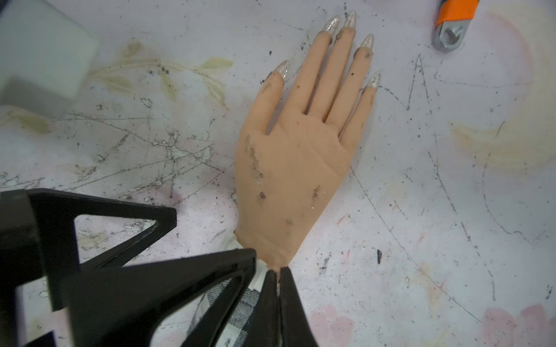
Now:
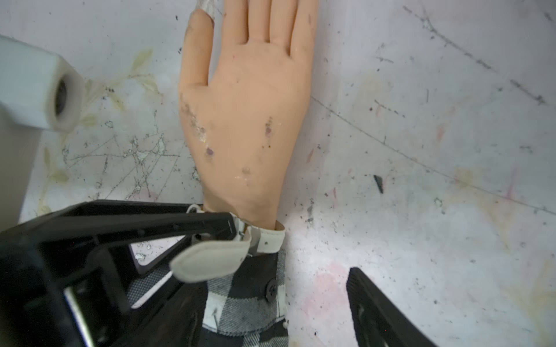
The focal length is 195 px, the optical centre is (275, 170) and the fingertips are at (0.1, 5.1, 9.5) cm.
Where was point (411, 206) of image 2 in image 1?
[392, 278]
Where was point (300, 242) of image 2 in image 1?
[310, 283]
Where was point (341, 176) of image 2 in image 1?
[357, 243]
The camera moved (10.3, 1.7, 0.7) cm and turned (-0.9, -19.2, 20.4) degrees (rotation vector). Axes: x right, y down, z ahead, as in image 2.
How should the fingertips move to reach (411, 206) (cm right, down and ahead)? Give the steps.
Same point in image 1: (392, 278)
Lens distortion: small
Corrected for the turn = (392, 278) rotated by (0.9, 19.2, -20.4) degrees = (554, 235)
Disparity in x = 554 - 411 = 143 px
Pixels from centre = 554 - 275 = 279 px
Depth = (focal length · move right - pixels from centre · move ahead) / disparity = (195 · 10.3 - 279 · 0.7) / 143 = (2008.5 - 195.3) / 143 = 1813.2 / 143 = 12.7 cm
Right of the camera = (x - centre x) · depth / focal length = (411 - 275) · 12.7 / 195 = 8.9 cm
Down from the camera = (y - centre y) · depth / focal length = (206 - 170) · 12.7 / 195 = 2.3 cm
From the fingertips = (right, down, depth) - fingertips = (8.9, 2.3, 12.7) - (0.1, 5.1, 9.5) = (8.8, -2.8, 3.2) cm
Between the fingers? no
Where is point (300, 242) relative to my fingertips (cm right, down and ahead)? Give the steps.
Same point in image 1: (310, 283)
Lens distortion: small
Corrected for the turn = (310, 283) rotated by (0.9, 19.2, -20.4) degrees = (428, 263)
Disparity in x = 428 - 300 = 128 px
Pixels from centre = 428 - 275 = 153 px
Depth = (focal length · move right - pixels from centre · move ahead) / disparity = (195 · 10.3 - 153 · 0.7) / 128 = (2008.5 - 107.1) / 128 = 1901.4 / 128 = 14.9 cm
Right of the camera ≈ 1.9 cm
Down from the camera ≈ 5.1 cm
From the fingertips = (right, down, depth) - fingertips = (1.9, 5.1, 14.9) - (0.1, 5.1, 9.5) = (1.8, 0.0, 5.4) cm
Between the fingers? no
